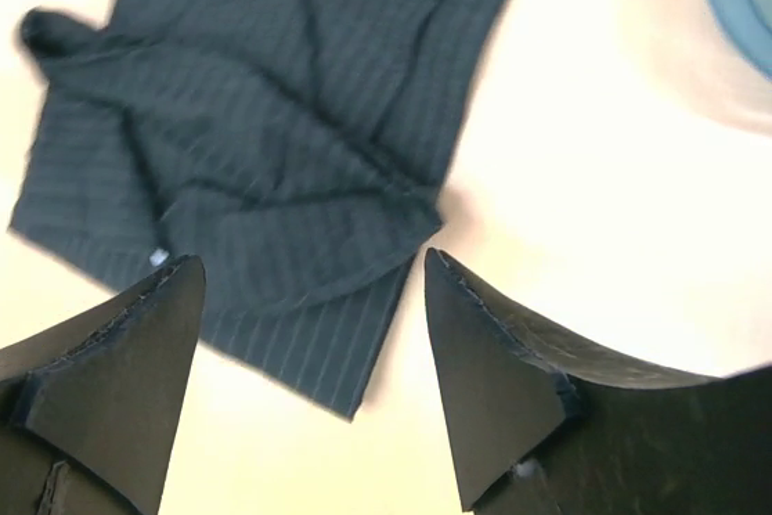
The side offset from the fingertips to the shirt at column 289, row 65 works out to 20 mm left.
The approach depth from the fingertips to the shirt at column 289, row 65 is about 202 mm.
